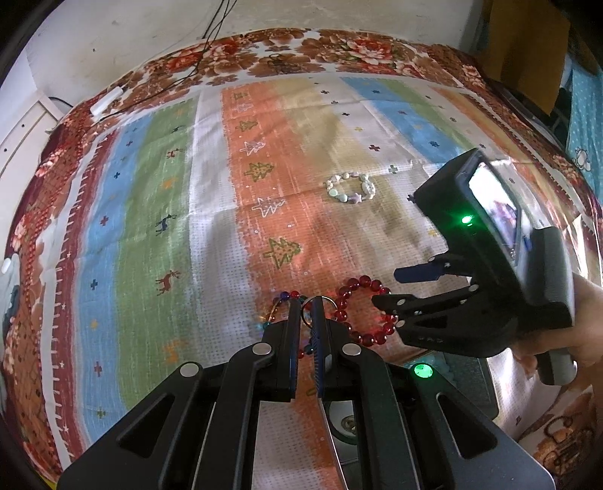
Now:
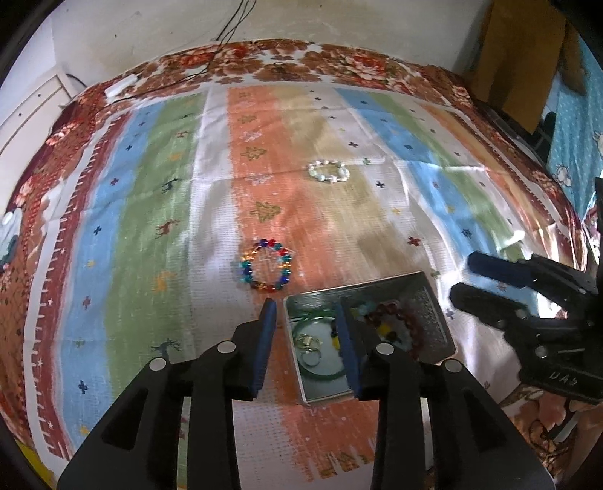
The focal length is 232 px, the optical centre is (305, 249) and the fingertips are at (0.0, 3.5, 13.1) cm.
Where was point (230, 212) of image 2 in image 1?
[239, 257]
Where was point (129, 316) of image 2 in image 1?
[145, 389]
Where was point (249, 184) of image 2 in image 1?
[257, 214]
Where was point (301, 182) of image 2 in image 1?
[320, 206]
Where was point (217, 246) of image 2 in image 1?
[229, 305]
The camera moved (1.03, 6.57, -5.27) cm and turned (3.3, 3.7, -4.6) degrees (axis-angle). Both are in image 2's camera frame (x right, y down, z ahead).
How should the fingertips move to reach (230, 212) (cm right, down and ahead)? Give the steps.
In image 1: (239, 257)
Lens distortion: small
Without the rotation = (239, 257) rotated by (-3.3, -3.7, 4.6) degrees = (221, 265)
Disparity in y = 265 − 212 = 53 px
Pixels from centre = 265 − 249 = 16 px
Depth = (focal length × move down − pixels from centre × move ahead) ÷ disparity = (232 × 6.57 − 16 × (-5.27)) ÷ 53 = (1524.24 − (-84.32)) ÷ 53 = 1608.56 ÷ 53 = 30.4 cm
Right of the camera ≈ -10.3 cm
Down from the camera ≈ -5.0 cm
From the fingertips = (right, down, depth) − fingertips = (-10.3, -5.0, 30.4) − (0.0, 3.5, 13.1) = (-10.3, -8.5, 17.3) cm
Between the fingers? no
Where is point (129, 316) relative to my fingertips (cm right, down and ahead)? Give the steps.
In image 1: (145, 389)
Lens distortion: too large to triangulate
Estimated depth ≈ 19.9 cm
Right of the camera ≈ -20.1 cm
Down from the camera ≈ 7.6 cm
From the fingertips = (right, down, depth) − fingertips = (-20.1, 7.6, 19.9) − (0.0, 3.5, 13.1) = (-20.1, 4.1, 6.8) cm
Between the fingers? no
